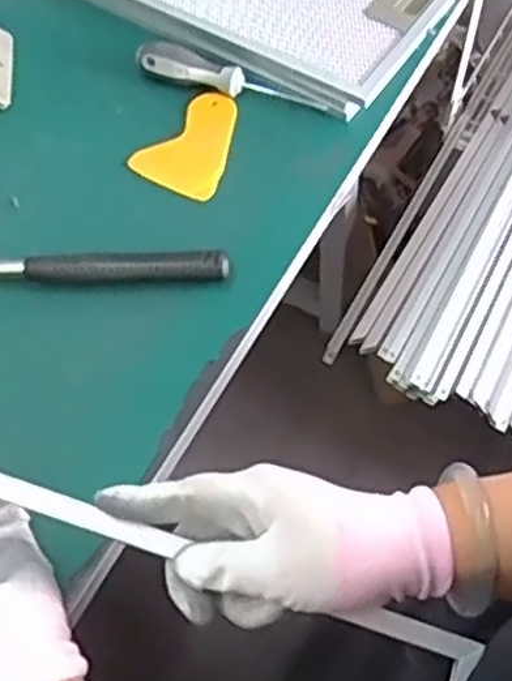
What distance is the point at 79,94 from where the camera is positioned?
2.192 feet

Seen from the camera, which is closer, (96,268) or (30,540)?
(30,540)

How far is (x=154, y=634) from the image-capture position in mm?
517

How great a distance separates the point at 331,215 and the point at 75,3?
314mm

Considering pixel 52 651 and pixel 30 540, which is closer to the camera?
pixel 52 651

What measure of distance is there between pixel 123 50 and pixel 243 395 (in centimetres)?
74.8

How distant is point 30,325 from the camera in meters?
0.561

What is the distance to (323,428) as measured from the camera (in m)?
1.355

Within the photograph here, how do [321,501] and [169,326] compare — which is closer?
[321,501]

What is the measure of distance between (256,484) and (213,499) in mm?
23

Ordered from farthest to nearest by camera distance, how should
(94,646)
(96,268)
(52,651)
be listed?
(96,268), (94,646), (52,651)

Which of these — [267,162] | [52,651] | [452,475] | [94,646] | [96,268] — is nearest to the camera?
[52,651]

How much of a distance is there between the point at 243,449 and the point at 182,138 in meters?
0.786

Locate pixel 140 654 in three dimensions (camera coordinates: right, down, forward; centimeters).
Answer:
(-6.6, 18.1, 51.0)

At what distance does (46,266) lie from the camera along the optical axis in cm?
56.2

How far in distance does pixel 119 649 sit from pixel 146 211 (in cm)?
28.7

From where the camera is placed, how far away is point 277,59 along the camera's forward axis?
2.112 ft

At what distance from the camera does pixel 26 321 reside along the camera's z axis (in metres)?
0.561

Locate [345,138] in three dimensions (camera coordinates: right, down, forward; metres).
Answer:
(0.069, -0.156, 0.637)

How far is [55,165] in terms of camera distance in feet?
2.076

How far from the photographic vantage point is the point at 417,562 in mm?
418

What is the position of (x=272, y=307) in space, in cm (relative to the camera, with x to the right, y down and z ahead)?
(1.1, -2.3, 56.4)

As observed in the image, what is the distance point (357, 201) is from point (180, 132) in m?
0.557
